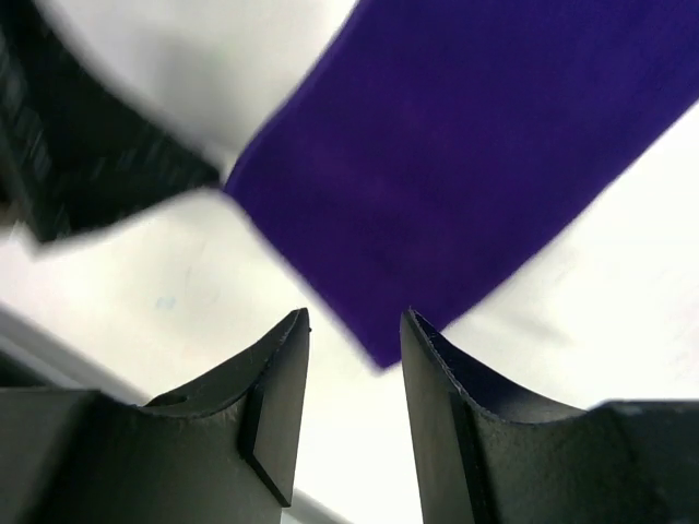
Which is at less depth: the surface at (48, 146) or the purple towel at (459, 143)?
surface at (48, 146)
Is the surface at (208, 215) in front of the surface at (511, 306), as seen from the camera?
nope
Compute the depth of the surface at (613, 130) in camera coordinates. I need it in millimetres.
179
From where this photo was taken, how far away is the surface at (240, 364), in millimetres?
96
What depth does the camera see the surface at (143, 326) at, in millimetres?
299
